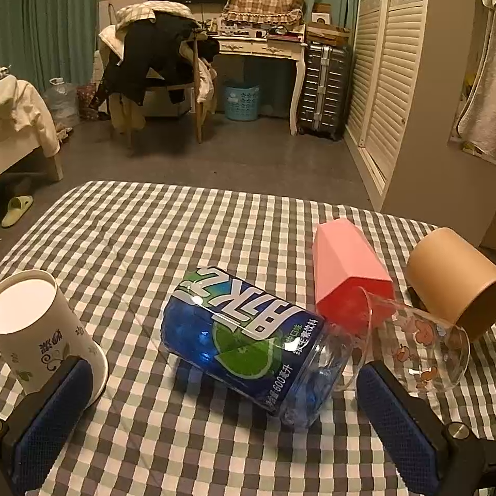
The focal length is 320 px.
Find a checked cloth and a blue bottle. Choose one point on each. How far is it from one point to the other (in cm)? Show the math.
Checked cloth: at (173, 473), depth ≈ 16.0 cm
Blue bottle: at (273, 351), depth ≈ 16.0 cm
Offset in the image plane ≈ 9.7 cm
Depth offset = 16.0 − 16.0 = 0.0 cm
Total distance = √(offset in the image plane² + depth offset²) = √(9.7² + 0.0²) = 9.7 cm
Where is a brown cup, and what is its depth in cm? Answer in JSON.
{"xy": [460, 286], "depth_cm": 20.3}
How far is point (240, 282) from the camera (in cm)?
19.6
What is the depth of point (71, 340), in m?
0.168
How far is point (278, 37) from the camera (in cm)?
172.5
